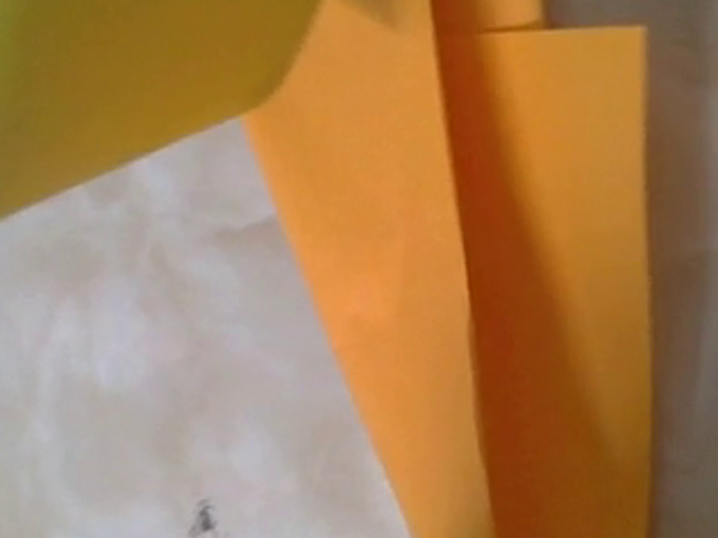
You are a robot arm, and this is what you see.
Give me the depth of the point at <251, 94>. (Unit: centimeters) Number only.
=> 8.7
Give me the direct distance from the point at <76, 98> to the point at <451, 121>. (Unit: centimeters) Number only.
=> 4.2
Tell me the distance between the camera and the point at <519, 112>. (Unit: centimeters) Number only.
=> 9.2
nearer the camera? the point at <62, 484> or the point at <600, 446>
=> point at <600, 446>
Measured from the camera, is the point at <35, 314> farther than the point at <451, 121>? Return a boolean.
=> True
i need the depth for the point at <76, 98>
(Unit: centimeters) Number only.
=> 6.8
